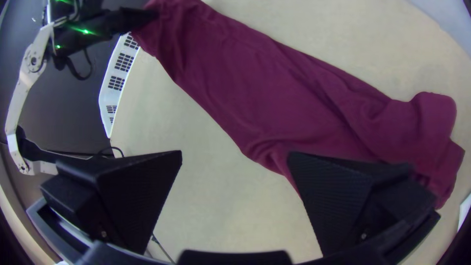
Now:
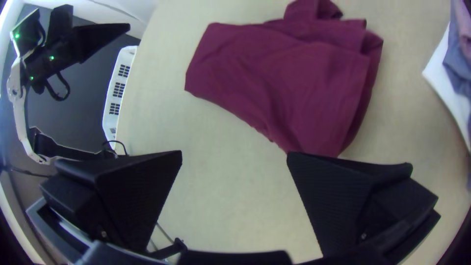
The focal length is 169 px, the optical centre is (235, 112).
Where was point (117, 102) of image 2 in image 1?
[118, 77]
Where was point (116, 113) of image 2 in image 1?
[115, 89]
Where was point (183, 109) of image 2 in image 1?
[223, 160]
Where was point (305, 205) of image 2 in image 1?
on the gripper
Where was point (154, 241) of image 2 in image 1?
[152, 253]
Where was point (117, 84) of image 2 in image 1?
[121, 55]
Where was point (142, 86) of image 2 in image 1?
[154, 83]
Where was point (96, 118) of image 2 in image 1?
[93, 85]
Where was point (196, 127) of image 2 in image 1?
[243, 195]
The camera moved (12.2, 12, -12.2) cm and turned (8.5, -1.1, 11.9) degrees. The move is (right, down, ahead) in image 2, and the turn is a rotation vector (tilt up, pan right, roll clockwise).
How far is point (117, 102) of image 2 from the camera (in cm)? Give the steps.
In image 1: (118, 77)
Lens distortion: too large to triangulate
Depth by eye ≈ 95.9 cm
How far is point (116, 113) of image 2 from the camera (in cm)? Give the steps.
In image 1: (115, 89)
Lens distortion: too large to triangulate
Depth by eye ≈ 96.3 cm
